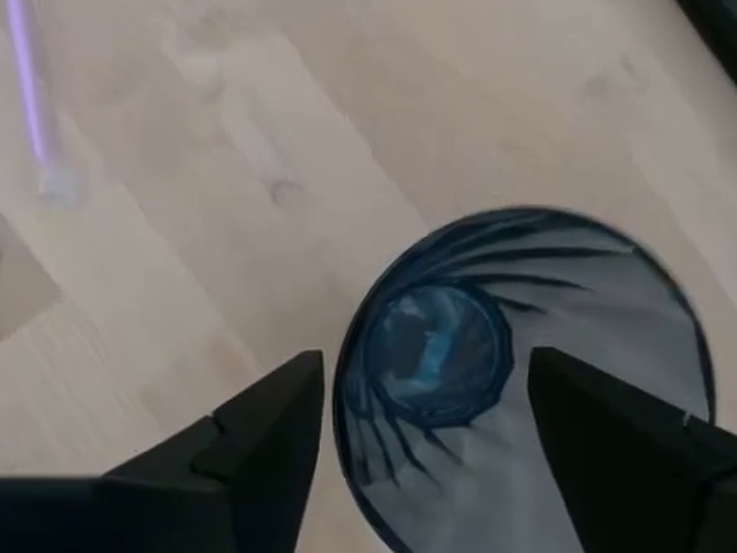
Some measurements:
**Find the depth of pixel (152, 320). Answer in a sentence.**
I'd estimate 0.225m.

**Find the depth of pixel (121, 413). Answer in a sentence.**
I'd estimate 0.222m.

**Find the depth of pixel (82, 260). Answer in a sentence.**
I'd estimate 0.224m.

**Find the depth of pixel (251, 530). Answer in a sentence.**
I'd estimate 0.064m.

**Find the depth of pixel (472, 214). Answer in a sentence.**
I'd estimate 0.239m.

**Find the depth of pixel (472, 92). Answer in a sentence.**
I'd estimate 0.242m.

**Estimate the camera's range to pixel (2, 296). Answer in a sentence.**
Pixel (2, 296) sits about 0.220m away.

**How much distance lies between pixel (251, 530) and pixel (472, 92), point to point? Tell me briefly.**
roughly 0.222m

